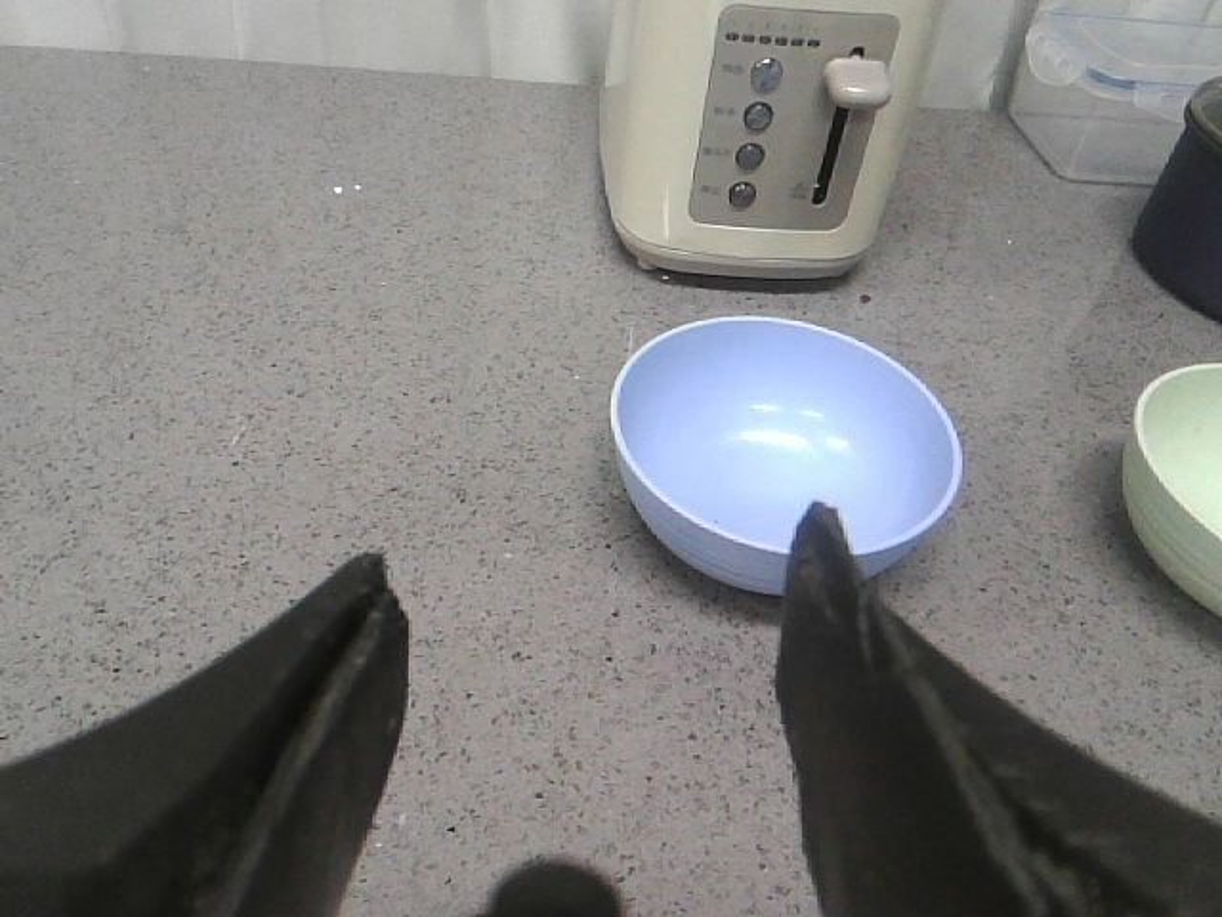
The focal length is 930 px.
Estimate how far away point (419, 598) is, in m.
0.353
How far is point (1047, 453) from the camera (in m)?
0.443
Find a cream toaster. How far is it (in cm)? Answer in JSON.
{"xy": [753, 123], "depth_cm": 45.2}
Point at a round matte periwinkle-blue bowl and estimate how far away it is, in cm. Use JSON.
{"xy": [749, 419], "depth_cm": 42.2}
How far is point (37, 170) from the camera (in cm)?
56.2
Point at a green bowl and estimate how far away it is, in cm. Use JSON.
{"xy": [1173, 449], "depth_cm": 40.0}
